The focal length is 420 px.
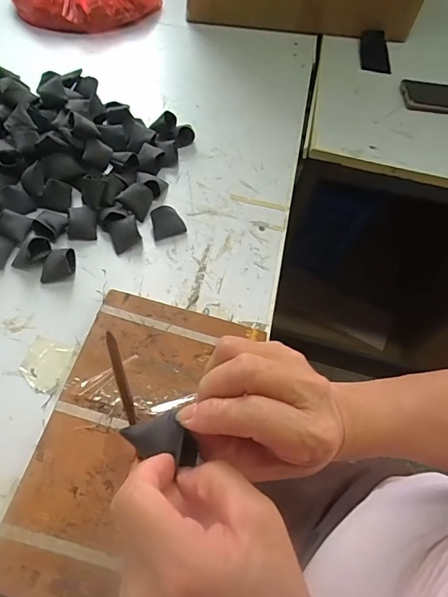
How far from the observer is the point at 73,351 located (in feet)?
1.375

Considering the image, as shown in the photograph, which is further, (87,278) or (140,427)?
(87,278)

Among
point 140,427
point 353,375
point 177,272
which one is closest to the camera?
point 140,427

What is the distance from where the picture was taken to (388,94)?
761 mm

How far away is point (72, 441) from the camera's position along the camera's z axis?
0.363 metres

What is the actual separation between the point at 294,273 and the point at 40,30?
0.794m

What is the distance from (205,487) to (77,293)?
1.031ft

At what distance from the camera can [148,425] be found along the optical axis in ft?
0.711

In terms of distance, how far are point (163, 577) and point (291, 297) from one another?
1031 millimetres

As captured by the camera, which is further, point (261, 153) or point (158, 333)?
point (261, 153)

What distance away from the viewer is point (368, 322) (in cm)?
116.8

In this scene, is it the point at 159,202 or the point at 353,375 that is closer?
the point at 159,202

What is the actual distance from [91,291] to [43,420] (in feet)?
0.482

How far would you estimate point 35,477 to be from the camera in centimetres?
34.2

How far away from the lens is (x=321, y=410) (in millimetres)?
211

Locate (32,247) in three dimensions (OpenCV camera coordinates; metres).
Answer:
(-0.225, -0.060, 0.465)

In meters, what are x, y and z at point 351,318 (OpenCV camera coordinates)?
(0.339, 0.050, 1.170)

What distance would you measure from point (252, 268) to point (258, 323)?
7.8 centimetres

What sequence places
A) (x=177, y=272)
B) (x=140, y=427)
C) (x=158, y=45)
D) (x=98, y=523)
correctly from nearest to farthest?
1. (x=140, y=427)
2. (x=98, y=523)
3. (x=177, y=272)
4. (x=158, y=45)

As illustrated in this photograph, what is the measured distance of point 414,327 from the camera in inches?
45.21

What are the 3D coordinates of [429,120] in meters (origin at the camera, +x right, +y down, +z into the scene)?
(0.340, -0.299, 0.719)

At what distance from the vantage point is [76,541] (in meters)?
0.325

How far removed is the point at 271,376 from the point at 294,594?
8.9 cm
